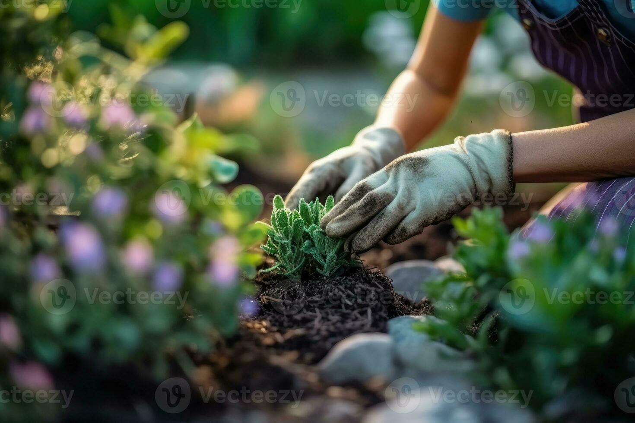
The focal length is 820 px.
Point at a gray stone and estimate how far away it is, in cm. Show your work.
Position in the image: (423, 349)
Opposite edges: (388, 329), (468, 371)
Size in the image = √((468 − 388)² + (371 − 329)²) = 90 px
Actual size ≈ 7.8 cm
Distance = focal length × actual size ÷ size in the image = 820 × 7.8 ÷ 90 = 71.1 cm
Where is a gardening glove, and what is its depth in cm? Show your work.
Position in the image: (421, 190)
Opposite edges: (326, 232), (511, 151)
Size in the image = √((511 − 326)² + (232 − 151)²) = 202 px
Actual size ≈ 21.1 cm
Distance = focal length × actual size ÷ size in the image = 820 × 21.1 ÷ 202 = 85.7 cm
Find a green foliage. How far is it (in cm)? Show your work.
Position in the image: (305, 240)
Opposite edges: (271, 213), (343, 270)
Size in the image = √((343 − 271)² + (270 − 213)²) = 92 px
Actual size ≈ 9.5 cm
Distance = focal length × actual size ÷ size in the image = 820 × 9.5 ÷ 92 = 84.7 cm
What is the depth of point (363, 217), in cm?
83.9
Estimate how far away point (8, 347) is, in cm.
62.7
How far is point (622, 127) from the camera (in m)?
0.85
